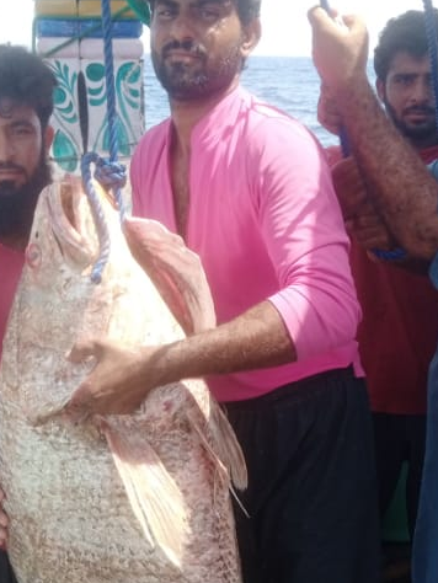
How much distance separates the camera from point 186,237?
2.50m

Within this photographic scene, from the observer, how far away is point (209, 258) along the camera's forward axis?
2.43m

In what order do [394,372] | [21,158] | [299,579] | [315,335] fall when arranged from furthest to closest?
[394,372], [21,158], [299,579], [315,335]

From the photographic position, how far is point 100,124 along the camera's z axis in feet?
16.9

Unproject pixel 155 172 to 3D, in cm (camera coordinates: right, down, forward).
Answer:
(-18, -34, 263)

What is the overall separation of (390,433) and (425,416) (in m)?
0.15

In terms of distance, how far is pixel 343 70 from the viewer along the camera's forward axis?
229cm

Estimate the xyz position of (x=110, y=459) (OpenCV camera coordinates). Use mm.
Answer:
(-259, 400, 2123)

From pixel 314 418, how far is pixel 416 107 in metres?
1.78

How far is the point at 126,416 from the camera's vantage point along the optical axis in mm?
2142

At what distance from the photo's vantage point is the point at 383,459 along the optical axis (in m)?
3.64

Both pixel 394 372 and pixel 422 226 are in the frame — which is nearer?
pixel 422 226

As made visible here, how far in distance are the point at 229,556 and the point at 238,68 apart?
4.29 ft

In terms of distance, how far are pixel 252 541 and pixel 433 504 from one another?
1.75 feet

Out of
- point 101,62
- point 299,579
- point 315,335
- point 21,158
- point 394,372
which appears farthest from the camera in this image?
point 101,62

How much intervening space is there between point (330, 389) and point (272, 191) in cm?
56

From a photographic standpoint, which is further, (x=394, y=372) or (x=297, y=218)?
(x=394, y=372)

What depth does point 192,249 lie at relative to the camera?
8.10ft

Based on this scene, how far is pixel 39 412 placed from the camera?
7.19 feet

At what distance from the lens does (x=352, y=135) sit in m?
2.31

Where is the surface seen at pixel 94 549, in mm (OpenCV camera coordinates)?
(-309, 637, 2188)

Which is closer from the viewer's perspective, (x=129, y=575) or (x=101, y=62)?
(x=129, y=575)

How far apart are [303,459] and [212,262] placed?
0.58 metres
